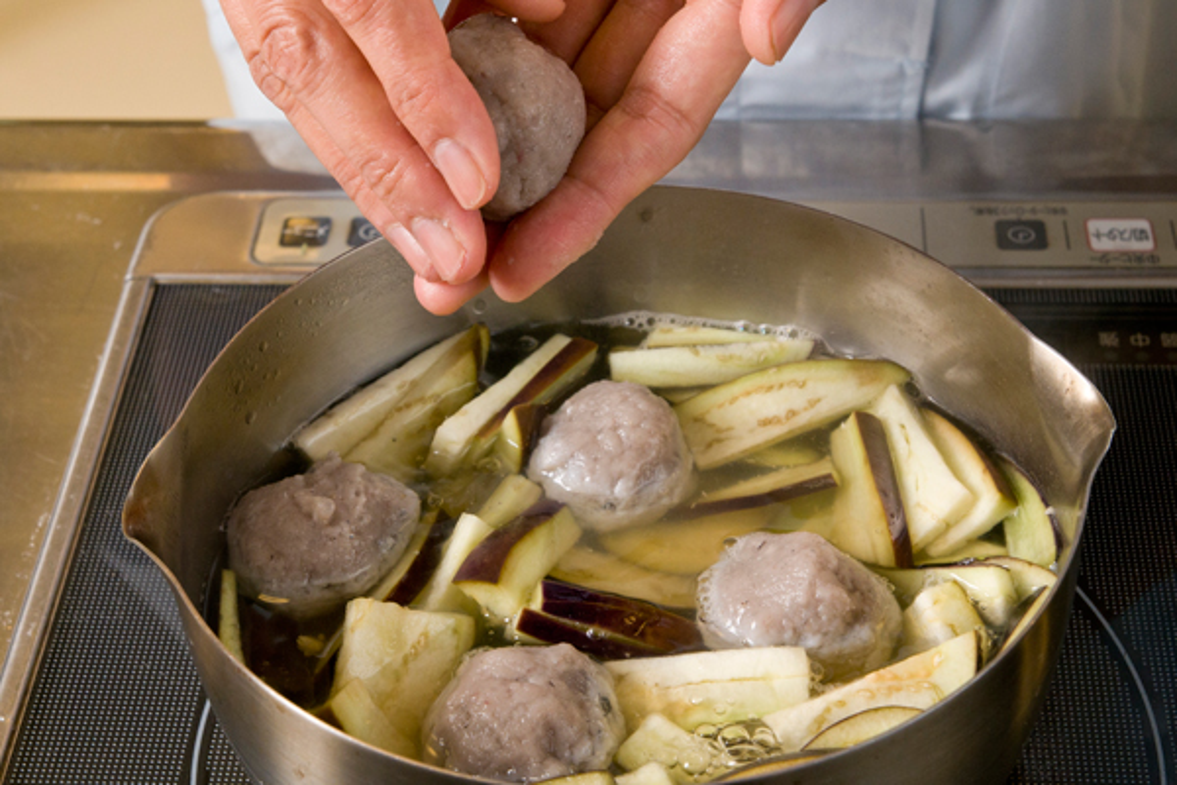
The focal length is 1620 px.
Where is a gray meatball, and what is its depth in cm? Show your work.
Location: (799, 601)
Opposite edges: (701, 575), (899, 628)
Span in pixels = √((899 - 701)² + (628 - 575)²) = 205 px
True span ≈ 4.5 cm
Depth = focal length · true span / span in pixels = 1620 · 4.5 / 205 = 35.6 cm
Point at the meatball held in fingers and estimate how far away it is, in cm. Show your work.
Location: (520, 108)
Opposite edges: (493, 14), (546, 195)
Span in pixels = √((546 - 493)² + (195 - 14)²) = 189 px
True span ≈ 4.0 cm
Depth = focal length · true span / span in pixels = 1620 · 4.0 / 189 = 34.3 cm
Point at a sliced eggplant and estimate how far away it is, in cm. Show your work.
Location: (779, 405)
Opposite edges: (685, 434), (901, 367)
Span in pixels = √((901 - 685)² + (434 - 367)²) = 226 px
True span ≈ 5.7 cm
Depth = focal length · true span / span in pixels = 1620 · 5.7 / 226 = 40.9 cm
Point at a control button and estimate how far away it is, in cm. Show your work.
Location: (1121, 234)
Opposite edges: (1087, 232), (1154, 236)
Span in pixels = √((1154 - 1087)² + (236 - 232)²) = 67 px
True span ≈ 1.9 cm
Depth = focal length · true span / span in pixels = 1620 · 1.9 / 67 = 45.9 cm
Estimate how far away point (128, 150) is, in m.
0.520
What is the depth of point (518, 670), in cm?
33.6
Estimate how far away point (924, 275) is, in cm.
39.3
